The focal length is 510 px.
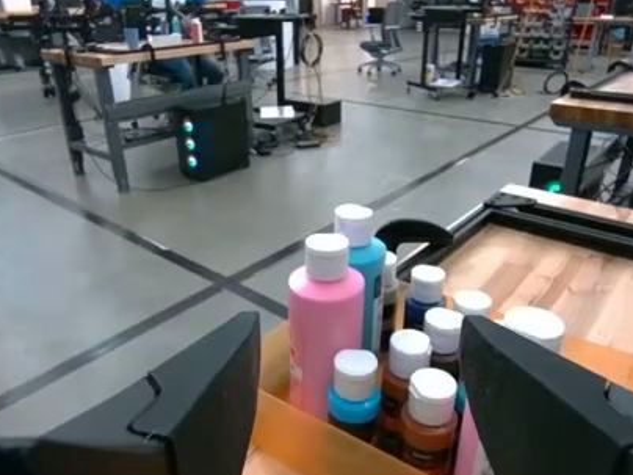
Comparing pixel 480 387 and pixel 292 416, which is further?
pixel 292 416

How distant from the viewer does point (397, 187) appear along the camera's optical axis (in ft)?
10.427

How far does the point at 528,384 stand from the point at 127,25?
3.454 m

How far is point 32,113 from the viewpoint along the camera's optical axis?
5068 mm

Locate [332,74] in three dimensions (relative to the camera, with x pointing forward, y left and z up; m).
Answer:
(5.888, -0.189, 1.860)

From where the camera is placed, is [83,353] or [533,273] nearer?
[533,273]

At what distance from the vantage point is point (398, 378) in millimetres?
321

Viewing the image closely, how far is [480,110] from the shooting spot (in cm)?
490.4

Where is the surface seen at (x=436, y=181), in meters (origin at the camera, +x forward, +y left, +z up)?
(3.265, -0.767, 0.358)

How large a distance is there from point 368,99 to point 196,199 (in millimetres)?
2775

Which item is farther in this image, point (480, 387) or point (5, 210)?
point (5, 210)

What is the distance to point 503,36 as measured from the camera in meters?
4.952

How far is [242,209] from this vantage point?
2.949 metres

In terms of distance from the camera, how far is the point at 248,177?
11.171ft

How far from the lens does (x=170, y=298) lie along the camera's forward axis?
6.939 feet

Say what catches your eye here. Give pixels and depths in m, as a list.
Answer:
- tray (315, 458): 0.330 m
- bottles (394, 362): 0.323 m

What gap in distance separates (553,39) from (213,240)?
14.822 feet

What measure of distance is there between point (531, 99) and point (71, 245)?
4.481m
